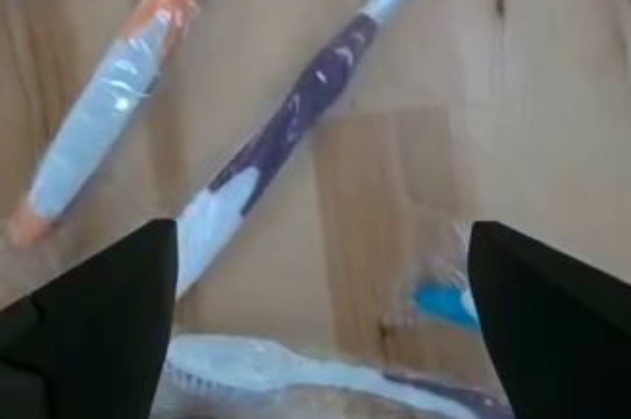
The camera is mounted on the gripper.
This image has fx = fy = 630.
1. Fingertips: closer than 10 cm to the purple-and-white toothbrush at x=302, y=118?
yes
